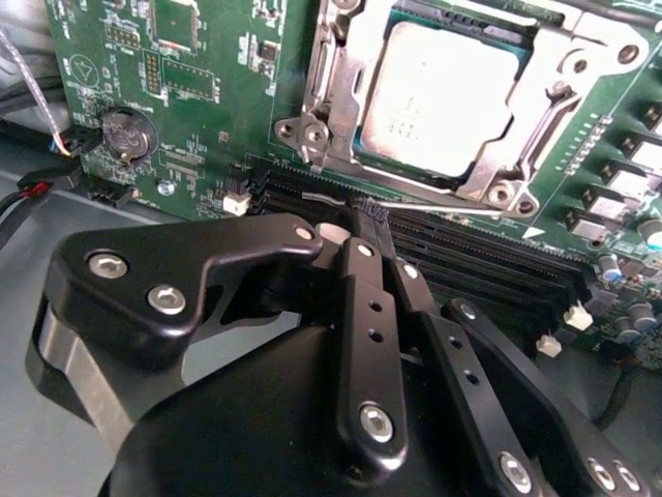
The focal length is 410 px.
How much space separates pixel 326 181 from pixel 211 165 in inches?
2.03

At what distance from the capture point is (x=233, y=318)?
106 mm

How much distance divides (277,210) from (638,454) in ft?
0.584

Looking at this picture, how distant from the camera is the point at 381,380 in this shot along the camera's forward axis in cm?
7.1

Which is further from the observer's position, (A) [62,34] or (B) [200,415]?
(A) [62,34]

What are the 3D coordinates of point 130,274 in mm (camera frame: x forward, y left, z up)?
(73, 36, -5)

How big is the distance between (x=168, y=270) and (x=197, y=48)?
0.101 meters

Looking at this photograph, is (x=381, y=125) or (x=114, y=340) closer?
(x=114, y=340)

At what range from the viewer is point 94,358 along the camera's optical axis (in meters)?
0.067

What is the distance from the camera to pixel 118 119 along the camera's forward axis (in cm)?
16.4

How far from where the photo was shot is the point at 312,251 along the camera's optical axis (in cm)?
10.8

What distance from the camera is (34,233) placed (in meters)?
0.180

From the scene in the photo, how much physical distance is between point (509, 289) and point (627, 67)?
90 mm

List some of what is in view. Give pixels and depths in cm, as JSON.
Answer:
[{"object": "thin locking lever", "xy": [455, 210], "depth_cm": 15.7}, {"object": "cpu cover", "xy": [539, 122], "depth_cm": 12.7}]

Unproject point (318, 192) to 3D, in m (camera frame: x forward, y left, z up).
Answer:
(0.167, 0.005, 0.022)

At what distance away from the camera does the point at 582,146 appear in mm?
134

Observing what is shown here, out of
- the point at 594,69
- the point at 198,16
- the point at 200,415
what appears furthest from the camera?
the point at 198,16

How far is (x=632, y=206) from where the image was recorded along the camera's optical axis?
0.468 ft
